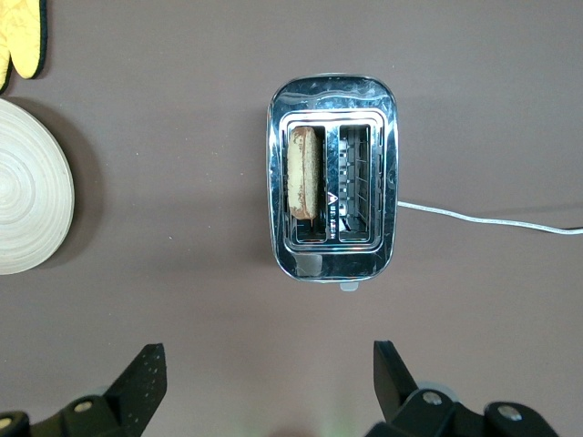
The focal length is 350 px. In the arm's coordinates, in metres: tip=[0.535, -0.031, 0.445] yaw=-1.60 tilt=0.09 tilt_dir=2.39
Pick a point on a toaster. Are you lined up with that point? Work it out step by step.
Toaster: pixel (332, 138)
Going straight down, the gripper lands at: (295, 228)
Offset right in the picture ≈ 0.045 m
Offset up in the picture ≈ 0.106 m
Picture right, in the arm's axes = (cos(yaw), sin(yaw)) = (cos(-1.60), sin(-1.60)) = (-0.029, -1.000)
Picture up, in the arm's axes = (-sin(yaw), cos(yaw)) = (1.000, -0.029)
Move = offset right × picture right + offset up × picture up = 0.045 × (-0.029, -1.000) + 0.106 × (1.000, -0.029) = (0.105, -0.048) m
Target = tip + move = (0.535, -0.031) + (0.105, -0.048) = (0.640, -0.079) m
Length of the move = √(0.105² + (-0.048)²) = 0.115 m
Lined up (within 0.02 m)? 0.115 ≥ 0.02, so no
